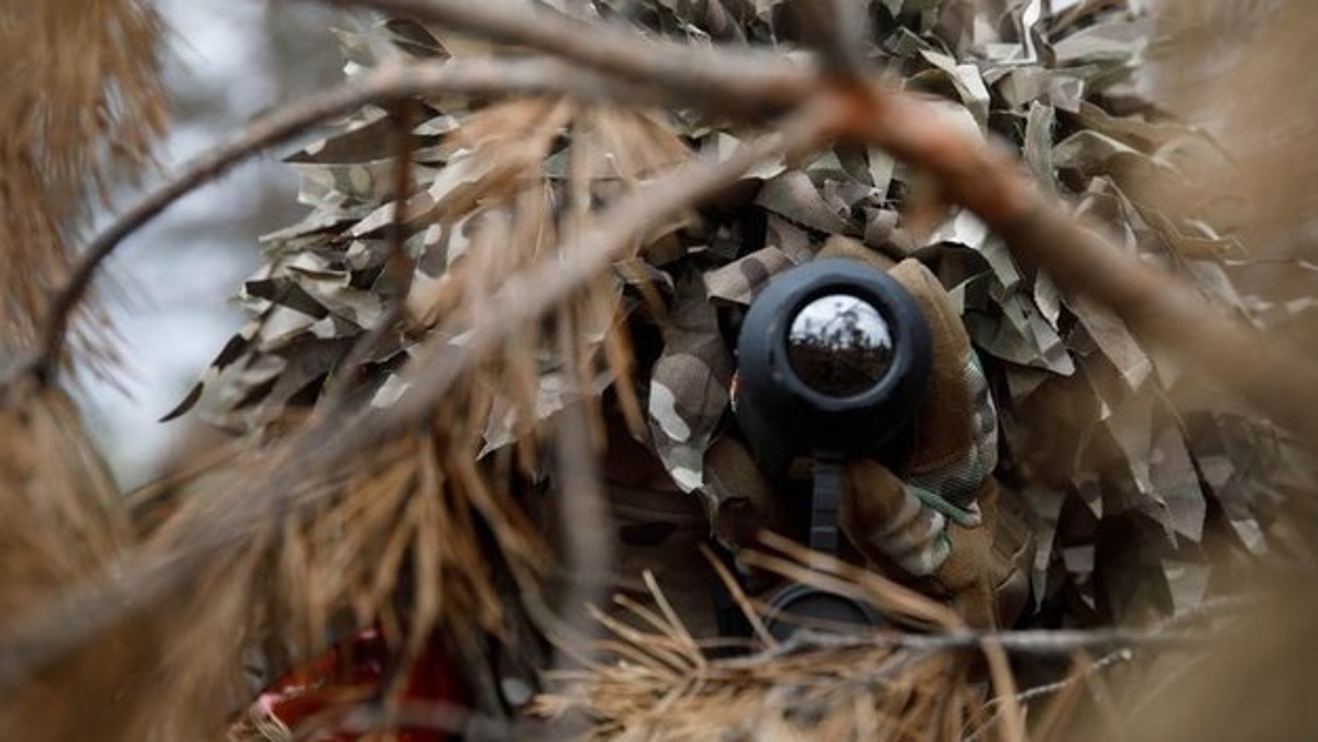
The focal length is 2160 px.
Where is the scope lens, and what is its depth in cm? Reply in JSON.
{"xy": [839, 345], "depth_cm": 67.8}
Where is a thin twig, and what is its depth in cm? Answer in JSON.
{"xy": [434, 1], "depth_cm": 48.0}
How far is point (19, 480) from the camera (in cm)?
51.2
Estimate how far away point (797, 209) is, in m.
0.741
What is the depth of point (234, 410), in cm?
80.1
